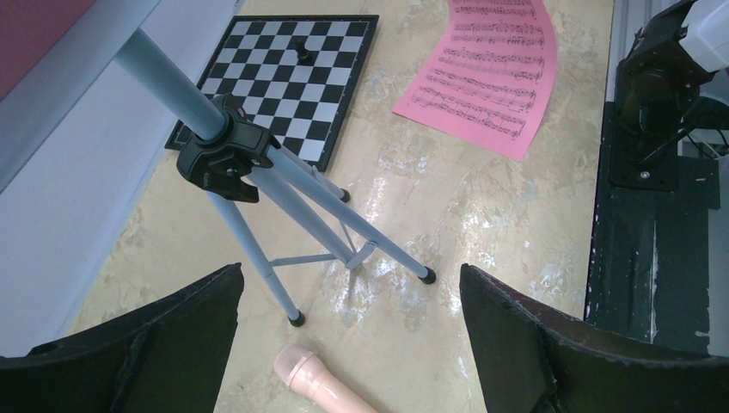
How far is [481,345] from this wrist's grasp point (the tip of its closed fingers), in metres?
0.06

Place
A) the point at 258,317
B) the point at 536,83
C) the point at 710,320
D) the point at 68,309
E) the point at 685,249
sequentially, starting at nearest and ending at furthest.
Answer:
the point at 710,320 < the point at 685,249 < the point at 258,317 < the point at 536,83 < the point at 68,309

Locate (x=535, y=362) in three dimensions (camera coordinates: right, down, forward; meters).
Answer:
(0.036, 0.034, 0.081)

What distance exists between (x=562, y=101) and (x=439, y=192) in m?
0.22

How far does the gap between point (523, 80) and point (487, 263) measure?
29.1 cm

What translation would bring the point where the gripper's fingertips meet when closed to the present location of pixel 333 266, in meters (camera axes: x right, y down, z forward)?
(-0.043, 0.053, 0.361)

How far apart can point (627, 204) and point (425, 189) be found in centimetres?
24.8

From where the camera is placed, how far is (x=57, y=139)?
1.782 ft

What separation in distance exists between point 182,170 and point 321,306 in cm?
31.4

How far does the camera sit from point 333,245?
406 millimetres

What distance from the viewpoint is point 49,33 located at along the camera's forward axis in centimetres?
9.7

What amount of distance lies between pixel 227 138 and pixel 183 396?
0.15m

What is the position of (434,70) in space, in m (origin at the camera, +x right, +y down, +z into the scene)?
(0.105, -0.226, 0.600)

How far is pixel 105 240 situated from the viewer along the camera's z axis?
2.026ft

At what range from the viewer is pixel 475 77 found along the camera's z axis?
576 millimetres

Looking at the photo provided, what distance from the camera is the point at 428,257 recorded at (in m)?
0.48

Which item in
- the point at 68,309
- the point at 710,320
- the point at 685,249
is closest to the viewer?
the point at 710,320

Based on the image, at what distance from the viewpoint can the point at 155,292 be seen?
560 millimetres

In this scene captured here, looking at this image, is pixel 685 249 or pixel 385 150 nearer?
pixel 685 249

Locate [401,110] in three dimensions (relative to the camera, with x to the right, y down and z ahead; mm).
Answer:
(49, -157, 585)

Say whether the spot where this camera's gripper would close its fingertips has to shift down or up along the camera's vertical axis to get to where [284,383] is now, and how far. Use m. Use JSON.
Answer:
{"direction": "down", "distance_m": 0.176}

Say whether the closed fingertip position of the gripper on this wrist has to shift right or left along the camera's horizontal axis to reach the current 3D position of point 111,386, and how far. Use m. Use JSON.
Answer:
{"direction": "left", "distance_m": 0.042}

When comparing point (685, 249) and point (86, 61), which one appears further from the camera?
point (685, 249)

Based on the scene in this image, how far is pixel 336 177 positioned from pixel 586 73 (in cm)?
39.8

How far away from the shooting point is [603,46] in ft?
1.79

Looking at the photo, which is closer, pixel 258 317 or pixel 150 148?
pixel 258 317

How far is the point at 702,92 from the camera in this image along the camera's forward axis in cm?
48.1
